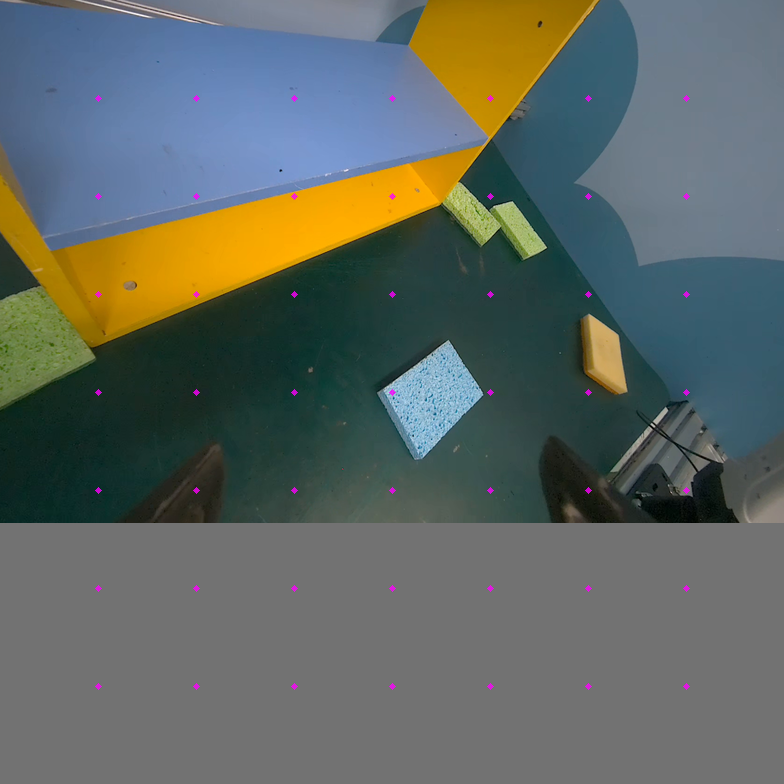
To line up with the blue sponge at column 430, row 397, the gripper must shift right.
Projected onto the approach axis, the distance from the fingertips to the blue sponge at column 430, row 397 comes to 0.198 m.
